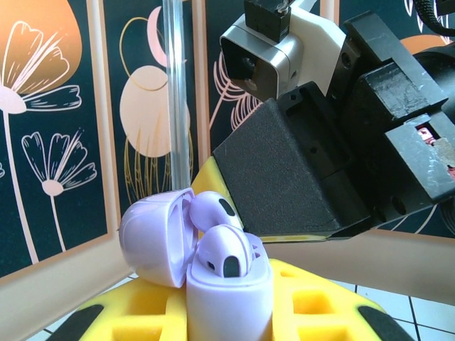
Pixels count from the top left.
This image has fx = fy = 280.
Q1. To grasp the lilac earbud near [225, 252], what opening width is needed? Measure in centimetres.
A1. About 1.4 centimetres across.

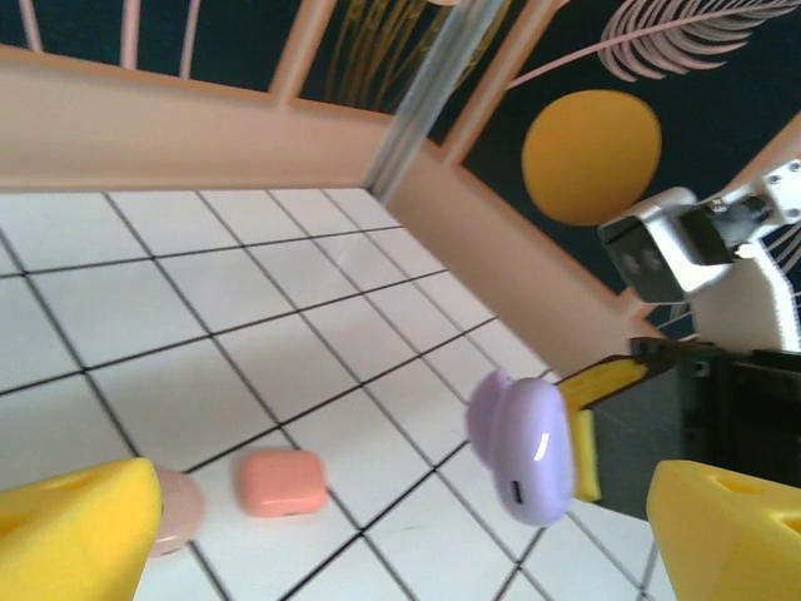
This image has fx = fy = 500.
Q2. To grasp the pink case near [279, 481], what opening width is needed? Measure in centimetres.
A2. About 5.8 centimetres across.

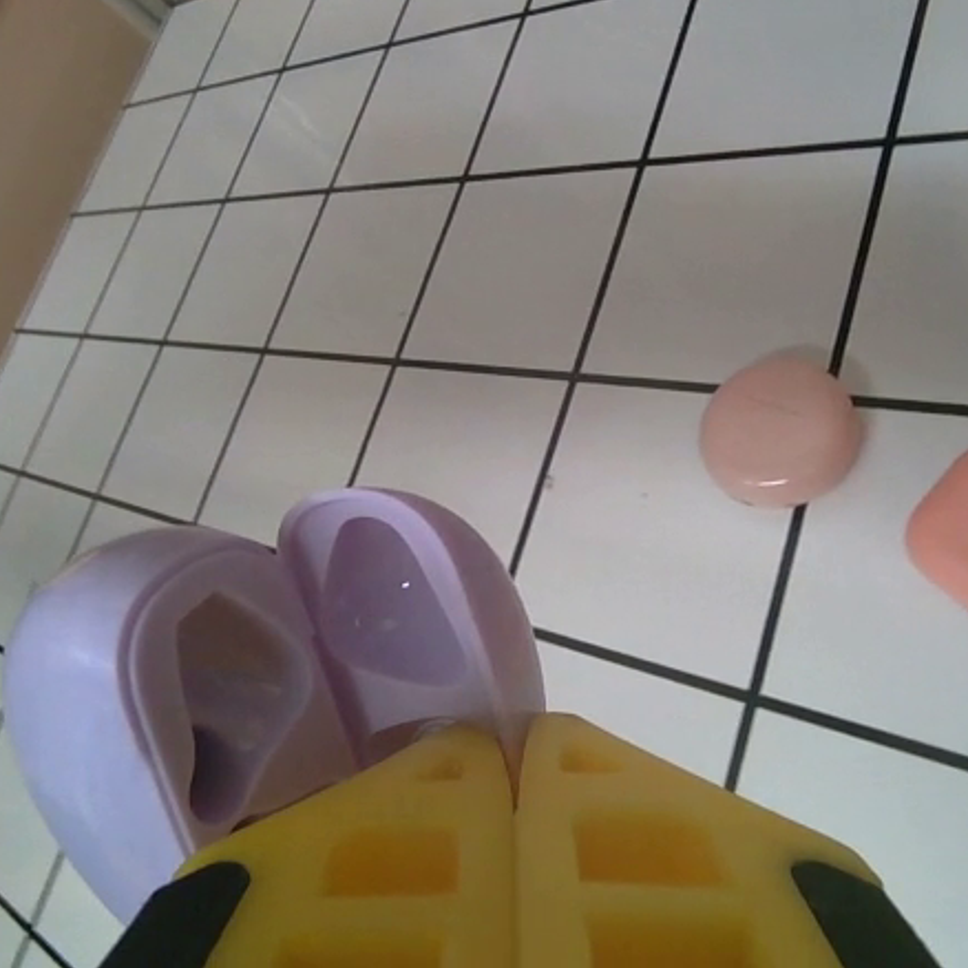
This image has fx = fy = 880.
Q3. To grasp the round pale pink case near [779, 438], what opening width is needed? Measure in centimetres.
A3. About 4.8 centimetres across.

